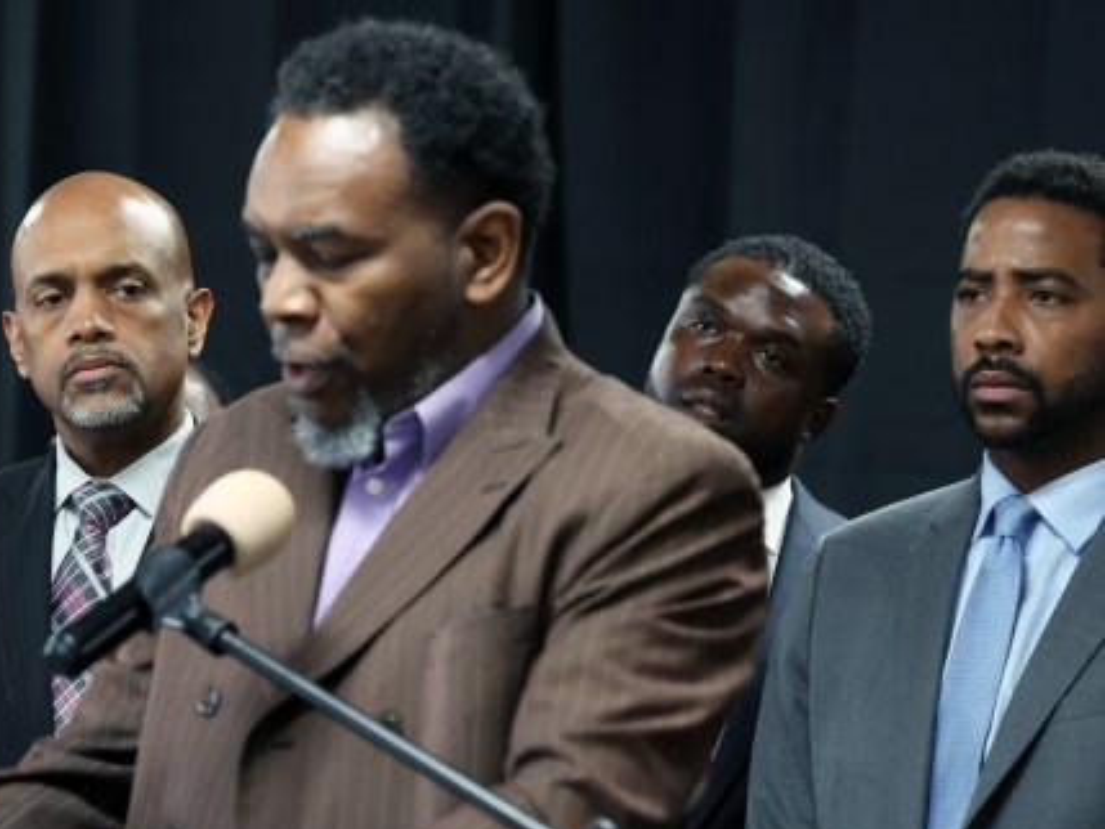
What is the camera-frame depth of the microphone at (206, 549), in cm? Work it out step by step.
Edges: (45, 650), (294, 498)
True size across the view: about 22.9 cm
Size in the image = sqrt((294 - 45)^2 + (650 - 498)^2) = 292 px
Focal length: about 5680 px
Distance from the camera = focal length * true size / size in the image = 5680 * 22.9 / 292 = 445.5 cm
